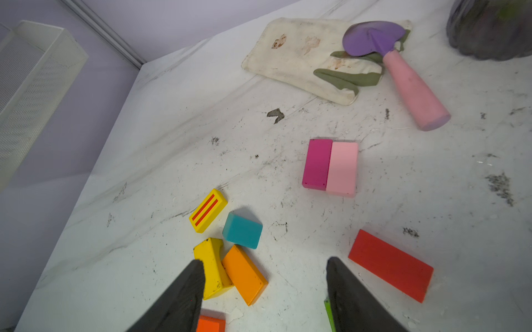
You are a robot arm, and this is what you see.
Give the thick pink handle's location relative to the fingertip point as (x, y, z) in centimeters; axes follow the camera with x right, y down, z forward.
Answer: (17.4, -9.3, 9.7)
